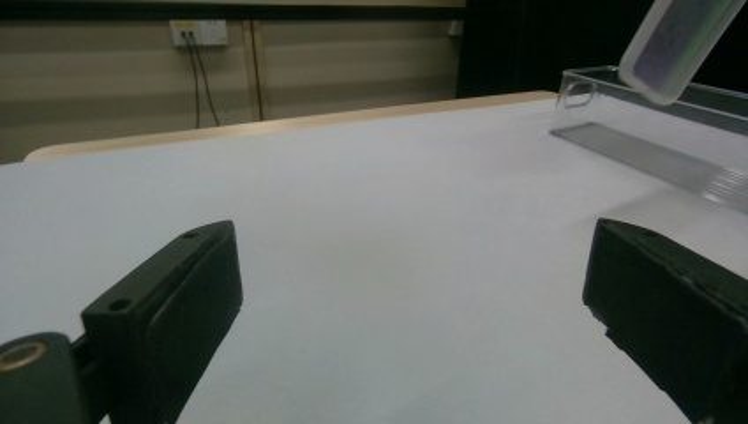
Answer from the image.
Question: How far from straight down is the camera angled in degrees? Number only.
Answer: 57

